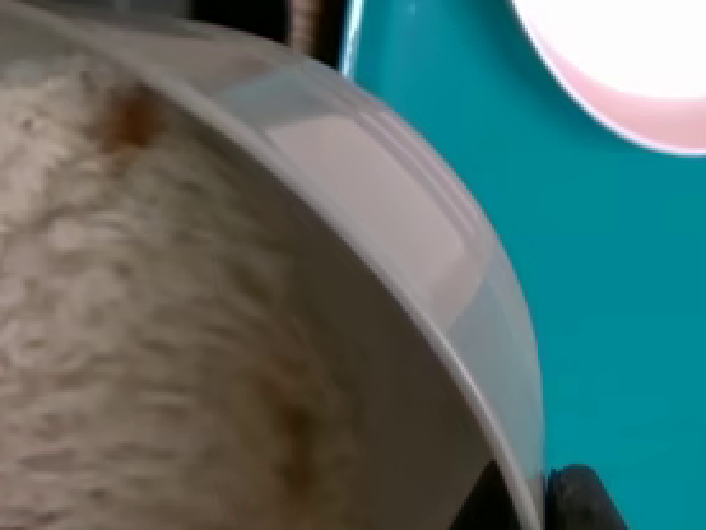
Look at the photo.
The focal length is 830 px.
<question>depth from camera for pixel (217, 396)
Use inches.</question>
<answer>5.0 in.</answer>
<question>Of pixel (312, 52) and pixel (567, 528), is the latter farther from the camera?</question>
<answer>Nope.</answer>
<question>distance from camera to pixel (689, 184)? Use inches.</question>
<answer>11.1 in.</answer>
